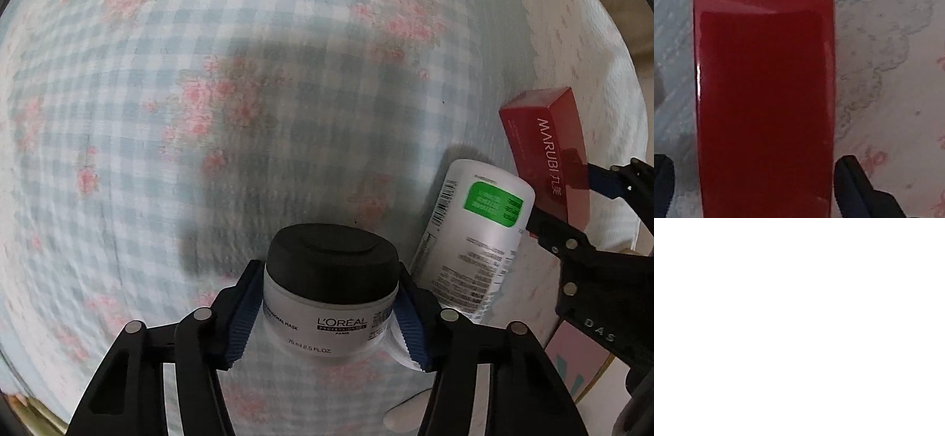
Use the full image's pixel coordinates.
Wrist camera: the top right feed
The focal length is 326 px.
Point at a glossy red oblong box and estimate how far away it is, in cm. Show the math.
Position in the image: (764, 137)
Edges: (696, 142), (833, 140)
Size in the image = sqrt((833 - 696)^2 + (142 - 140)^2) = 137 px
Physical size ≈ 4.0 cm
Depth = focal length * physical size / size in the image = 326 * 4.0 / 137 = 9.5 cm
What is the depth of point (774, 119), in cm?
9.2
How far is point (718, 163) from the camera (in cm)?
9.3
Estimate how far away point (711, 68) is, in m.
0.090
